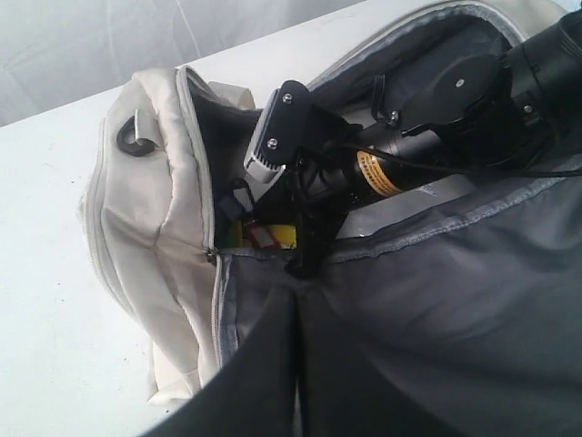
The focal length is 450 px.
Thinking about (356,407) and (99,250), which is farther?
(99,250)

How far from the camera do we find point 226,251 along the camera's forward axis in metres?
0.35

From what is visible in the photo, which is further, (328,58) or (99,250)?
(328,58)

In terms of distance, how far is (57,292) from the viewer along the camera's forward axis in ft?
1.66

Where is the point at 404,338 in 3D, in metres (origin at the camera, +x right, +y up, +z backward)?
(0.085, -0.105, -0.336)

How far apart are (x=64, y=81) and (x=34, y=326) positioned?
517 mm

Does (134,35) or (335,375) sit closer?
(335,375)

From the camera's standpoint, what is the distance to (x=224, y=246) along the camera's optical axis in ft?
1.19

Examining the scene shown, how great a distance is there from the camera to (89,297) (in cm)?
49.4

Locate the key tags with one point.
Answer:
(264, 237)

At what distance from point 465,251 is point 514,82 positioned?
0.491 ft

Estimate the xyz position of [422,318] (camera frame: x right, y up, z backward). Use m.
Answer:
(0.100, -0.091, -0.338)

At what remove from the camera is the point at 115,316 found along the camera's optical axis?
1.542 ft

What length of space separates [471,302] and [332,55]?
0.54m

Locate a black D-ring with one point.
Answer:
[136,146]

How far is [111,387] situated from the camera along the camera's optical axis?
1.367ft

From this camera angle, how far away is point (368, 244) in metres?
0.38

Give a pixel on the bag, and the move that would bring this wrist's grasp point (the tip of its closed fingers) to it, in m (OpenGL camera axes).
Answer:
(145, 209), offset (-0.105, 0.023, -0.202)

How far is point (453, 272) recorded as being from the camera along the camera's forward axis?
0.34m

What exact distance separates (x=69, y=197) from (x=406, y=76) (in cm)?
46.6
